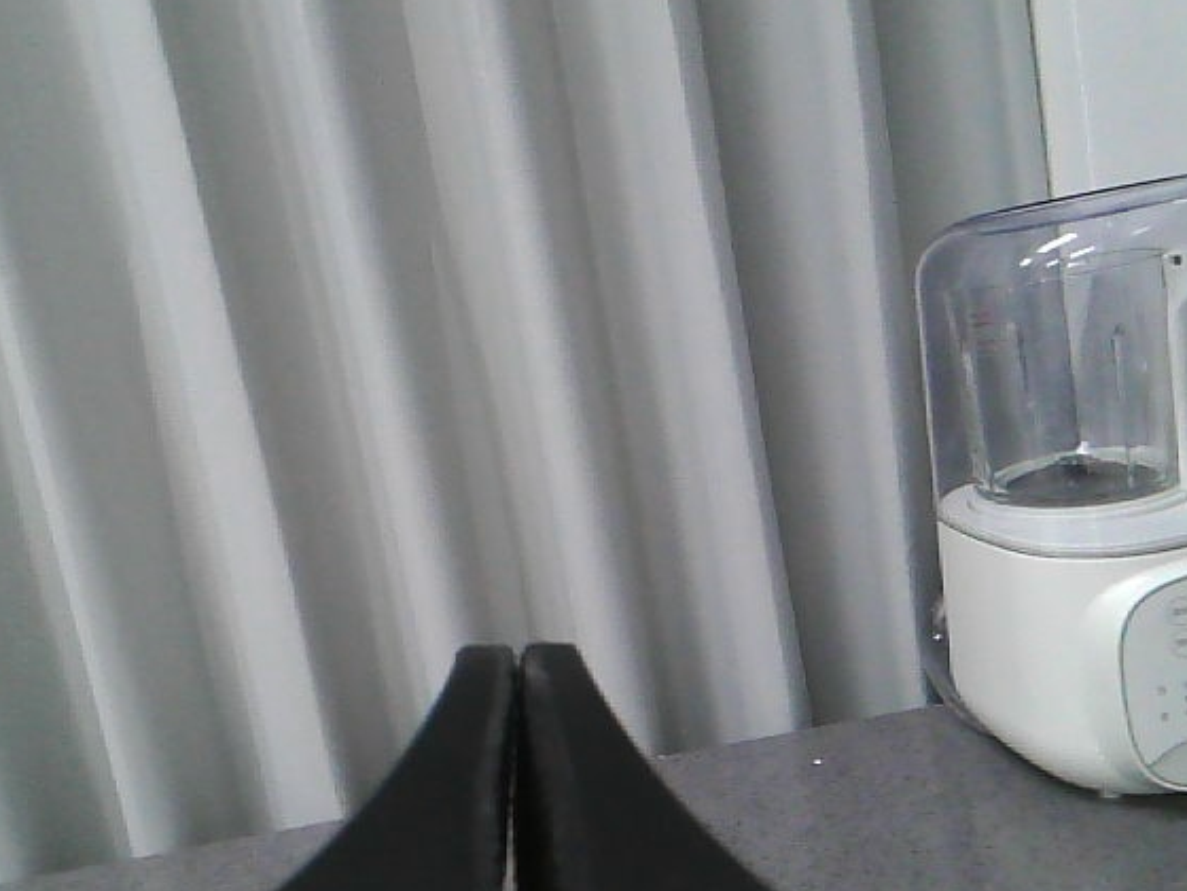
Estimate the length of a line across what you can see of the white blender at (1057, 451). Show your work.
Actual span: about 35.8 cm
Edge pixels: (1057, 200), (1057, 775)
Span in the image = 775 - 200 = 575 px
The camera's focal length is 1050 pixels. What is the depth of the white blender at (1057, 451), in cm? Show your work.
Depth = focal length * actual span / span in the image = 1050 * 35.8 / 575 = 65.4 cm
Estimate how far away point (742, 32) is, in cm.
78.9
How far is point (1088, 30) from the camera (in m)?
0.73
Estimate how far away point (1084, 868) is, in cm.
59.9
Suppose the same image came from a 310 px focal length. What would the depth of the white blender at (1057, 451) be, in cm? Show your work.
Depth = focal length * actual span / span in the image = 310 * 35.8 / 575 = 19.3 cm
